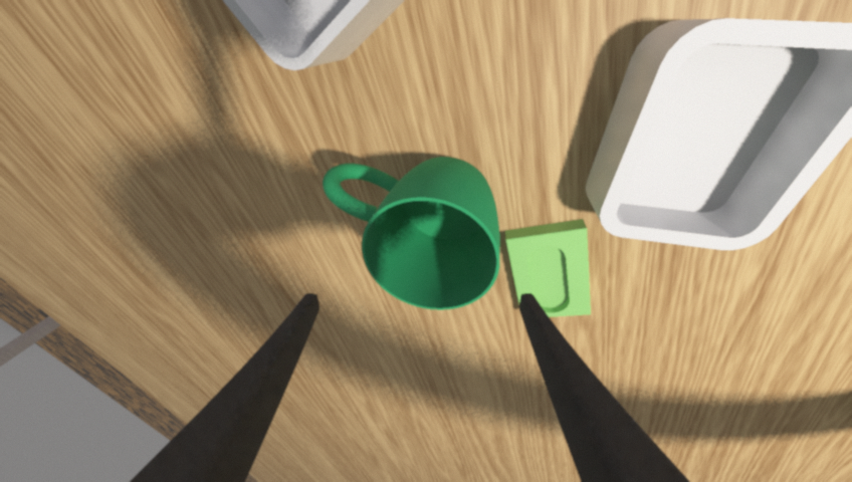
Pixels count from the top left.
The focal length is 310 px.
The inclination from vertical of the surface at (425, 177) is 2°.
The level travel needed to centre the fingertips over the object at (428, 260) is 0.6 cm.
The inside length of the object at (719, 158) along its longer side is 8.7 cm.
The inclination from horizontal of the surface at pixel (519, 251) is 0°.
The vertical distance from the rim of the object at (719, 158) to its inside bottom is 2.8 cm.
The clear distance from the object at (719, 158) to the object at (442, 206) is 5.6 cm.
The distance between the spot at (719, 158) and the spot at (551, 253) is 10.6 cm.
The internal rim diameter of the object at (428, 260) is 7.3 cm.
